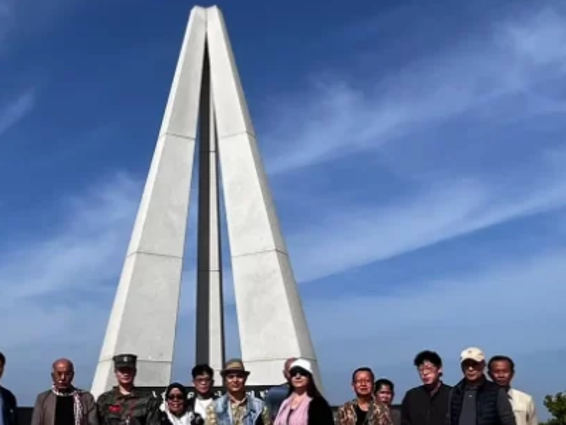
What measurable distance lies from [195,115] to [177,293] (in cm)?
387

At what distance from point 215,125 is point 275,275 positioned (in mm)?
3803

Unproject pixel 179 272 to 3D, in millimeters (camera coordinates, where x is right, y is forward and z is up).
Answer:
(-1900, 13469, -1098)

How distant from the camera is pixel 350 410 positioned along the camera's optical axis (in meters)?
6.35

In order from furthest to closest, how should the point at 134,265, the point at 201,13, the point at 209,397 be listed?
the point at 201,13 → the point at 134,265 → the point at 209,397

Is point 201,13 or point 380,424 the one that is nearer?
point 380,424

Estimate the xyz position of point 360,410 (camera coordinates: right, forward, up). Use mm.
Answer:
(671, 6402, -1720)

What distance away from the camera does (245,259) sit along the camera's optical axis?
44.9ft

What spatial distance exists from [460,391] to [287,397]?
144 cm

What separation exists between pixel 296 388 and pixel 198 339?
30.9 ft

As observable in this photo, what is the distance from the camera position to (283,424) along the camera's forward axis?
5994 mm

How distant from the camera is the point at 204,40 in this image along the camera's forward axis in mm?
15842

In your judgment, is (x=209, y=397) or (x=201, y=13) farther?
(x=201, y=13)

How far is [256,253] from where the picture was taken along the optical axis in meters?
13.7

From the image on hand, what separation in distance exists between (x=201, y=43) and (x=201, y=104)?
1.31m

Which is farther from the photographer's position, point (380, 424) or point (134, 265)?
point (134, 265)

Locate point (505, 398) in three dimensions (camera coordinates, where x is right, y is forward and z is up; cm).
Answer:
(179, 608, -151)

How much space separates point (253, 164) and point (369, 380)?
842 cm

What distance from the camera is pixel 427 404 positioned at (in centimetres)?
640

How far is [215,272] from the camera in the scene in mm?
15821

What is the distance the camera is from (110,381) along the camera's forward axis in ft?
40.6

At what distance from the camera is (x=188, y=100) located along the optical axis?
593 inches

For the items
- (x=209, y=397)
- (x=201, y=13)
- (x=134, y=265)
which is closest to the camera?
(x=209, y=397)
